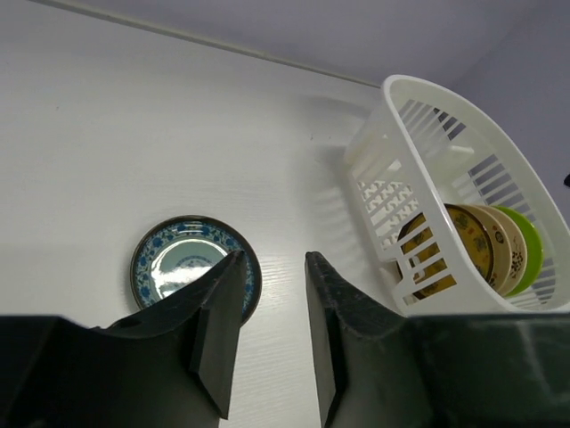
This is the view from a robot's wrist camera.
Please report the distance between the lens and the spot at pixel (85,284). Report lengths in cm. The spot at pixel (85,284) sits about 35.0 cm away.
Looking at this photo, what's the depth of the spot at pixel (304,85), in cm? 70.8 cm, roughly.
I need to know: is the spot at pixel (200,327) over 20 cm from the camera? No
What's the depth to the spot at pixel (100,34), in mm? 527 mm from the camera.
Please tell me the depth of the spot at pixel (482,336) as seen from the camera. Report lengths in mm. Close to 32 mm.
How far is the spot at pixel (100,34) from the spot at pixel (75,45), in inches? Roughly 2.0 in.
